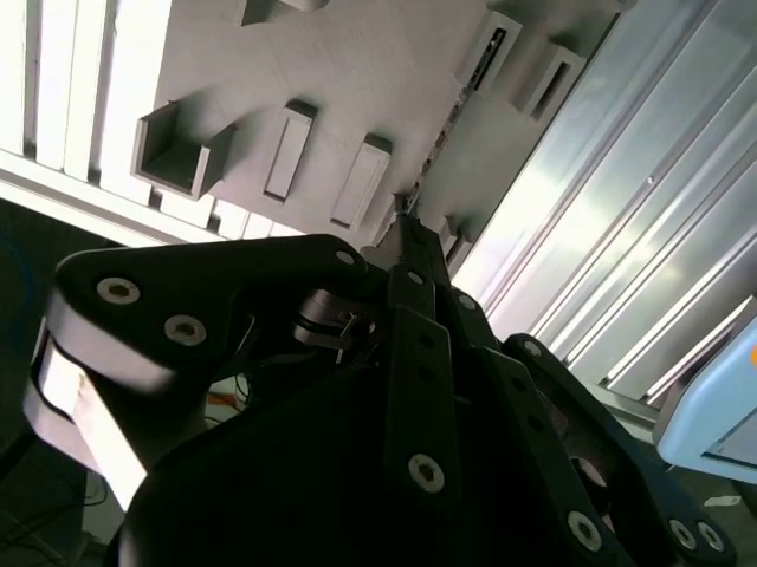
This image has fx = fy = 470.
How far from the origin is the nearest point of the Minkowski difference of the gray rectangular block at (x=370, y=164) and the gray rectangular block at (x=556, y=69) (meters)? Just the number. 0.068
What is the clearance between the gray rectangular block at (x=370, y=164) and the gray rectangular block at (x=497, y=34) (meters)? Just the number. 0.051
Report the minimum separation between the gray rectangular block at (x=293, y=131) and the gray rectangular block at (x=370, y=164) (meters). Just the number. 0.028
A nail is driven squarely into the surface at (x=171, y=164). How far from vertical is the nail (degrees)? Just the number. 84
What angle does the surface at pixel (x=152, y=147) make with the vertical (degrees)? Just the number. 4
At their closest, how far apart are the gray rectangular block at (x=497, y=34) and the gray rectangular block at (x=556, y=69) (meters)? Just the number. 0.018
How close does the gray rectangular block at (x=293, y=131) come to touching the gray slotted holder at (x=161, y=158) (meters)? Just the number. 0.023
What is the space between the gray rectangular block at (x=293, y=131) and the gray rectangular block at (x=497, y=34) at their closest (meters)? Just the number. 0.077
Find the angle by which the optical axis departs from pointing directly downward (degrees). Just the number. 33
